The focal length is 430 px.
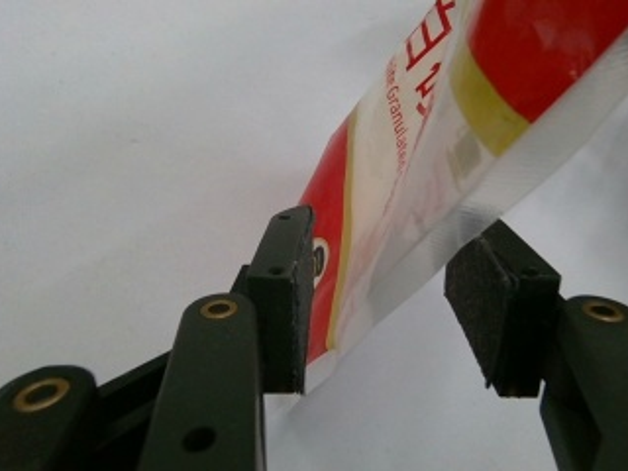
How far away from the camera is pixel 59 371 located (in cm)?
6.2

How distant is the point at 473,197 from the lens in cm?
6.5

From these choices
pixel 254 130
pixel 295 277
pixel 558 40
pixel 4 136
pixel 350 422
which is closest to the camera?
pixel 558 40

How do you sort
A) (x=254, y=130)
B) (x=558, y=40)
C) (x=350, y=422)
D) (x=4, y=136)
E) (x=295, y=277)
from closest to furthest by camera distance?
(x=558, y=40) < (x=295, y=277) < (x=350, y=422) < (x=4, y=136) < (x=254, y=130)

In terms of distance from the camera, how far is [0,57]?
21.3cm

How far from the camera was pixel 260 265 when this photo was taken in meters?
0.081

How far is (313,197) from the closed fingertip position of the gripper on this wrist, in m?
0.063

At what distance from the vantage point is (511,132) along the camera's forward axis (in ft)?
0.188

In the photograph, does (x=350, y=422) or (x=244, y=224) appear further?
(x=244, y=224)

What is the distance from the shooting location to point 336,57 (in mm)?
290

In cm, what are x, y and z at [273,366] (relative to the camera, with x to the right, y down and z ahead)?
(-0.8, 2.5, 8.2)

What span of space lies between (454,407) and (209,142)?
0.172 m

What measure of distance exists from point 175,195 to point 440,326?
13.9cm

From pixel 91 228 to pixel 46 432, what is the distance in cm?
14.3

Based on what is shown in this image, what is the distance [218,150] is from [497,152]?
180 mm

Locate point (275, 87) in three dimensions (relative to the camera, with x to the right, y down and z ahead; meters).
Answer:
(-0.023, -0.089, 0.257)

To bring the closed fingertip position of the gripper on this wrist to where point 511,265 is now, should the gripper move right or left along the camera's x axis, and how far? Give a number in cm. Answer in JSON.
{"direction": "right", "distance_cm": 2.0}

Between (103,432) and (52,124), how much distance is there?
0.598 feet

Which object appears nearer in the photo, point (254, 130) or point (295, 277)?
point (295, 277)

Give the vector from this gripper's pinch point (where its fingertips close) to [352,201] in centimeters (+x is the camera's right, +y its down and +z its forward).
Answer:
(-0.5, -1.2, 1.8)

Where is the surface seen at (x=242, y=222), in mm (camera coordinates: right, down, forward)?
(-33, -6, 201)

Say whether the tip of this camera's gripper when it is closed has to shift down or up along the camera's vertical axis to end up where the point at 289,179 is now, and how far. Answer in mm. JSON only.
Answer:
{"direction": "up", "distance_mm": 31}

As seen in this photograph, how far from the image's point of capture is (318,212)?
6.32 inches

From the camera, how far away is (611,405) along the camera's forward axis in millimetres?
52

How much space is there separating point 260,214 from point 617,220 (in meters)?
0.255

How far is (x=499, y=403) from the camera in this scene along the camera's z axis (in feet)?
0.623

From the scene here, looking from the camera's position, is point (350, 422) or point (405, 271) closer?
point (405, 271)
